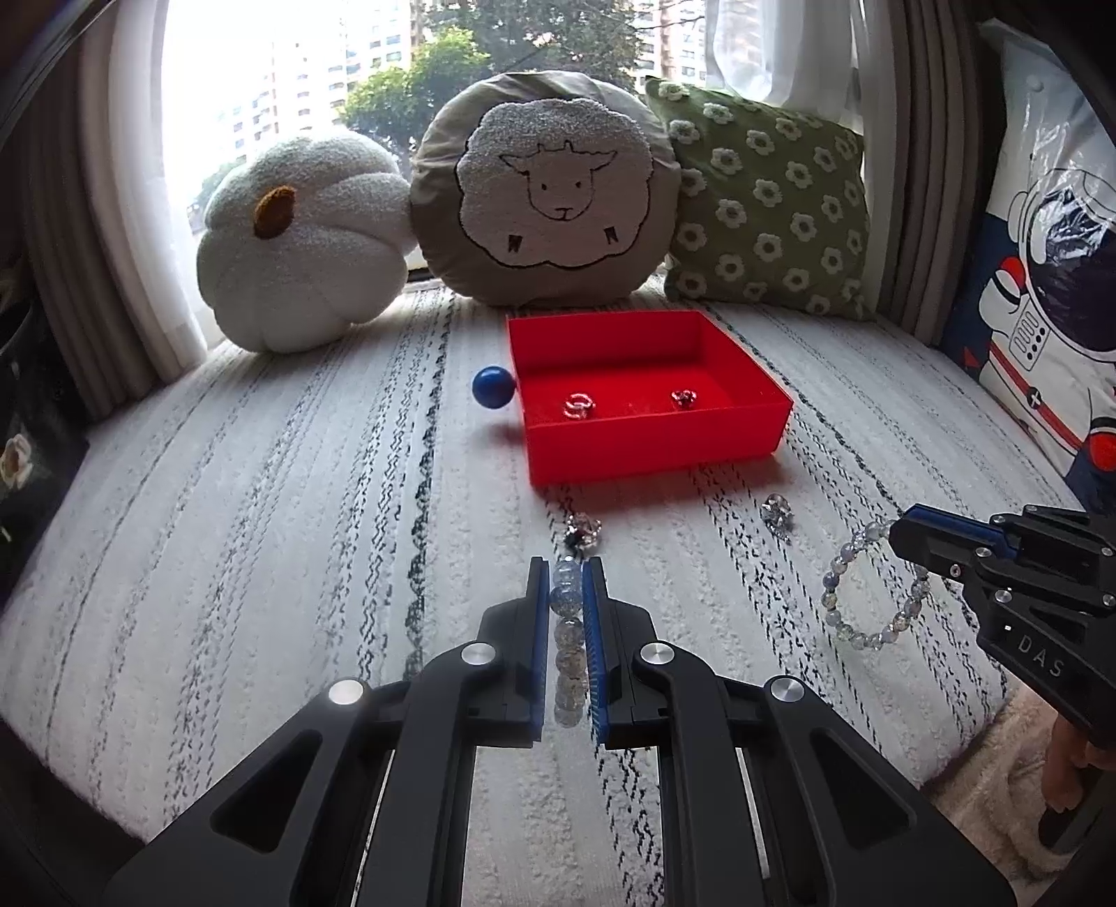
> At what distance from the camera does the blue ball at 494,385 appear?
33 cm
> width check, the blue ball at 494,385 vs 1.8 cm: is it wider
yes
